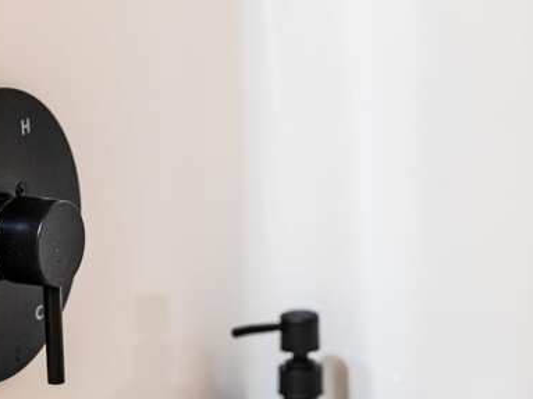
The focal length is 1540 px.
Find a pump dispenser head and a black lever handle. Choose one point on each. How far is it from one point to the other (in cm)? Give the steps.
Pump dispenser head: pixel (298, 346), depth ≈ 104.1 cm
Black lever handle: pixel (41, 260), depth ≈ 82.0 cm
Offset across the image ≈ 17.1 cm
Depth offset = 104.1 - 82.0 = 22.1 cm
Total distance = sqrt(offset across the image^2 + depth offset^2) = sqrt(17.1^2 + 22.1^2) = 27.9 cm
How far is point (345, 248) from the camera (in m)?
1.090
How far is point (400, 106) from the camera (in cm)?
105.5
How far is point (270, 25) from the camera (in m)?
1.085
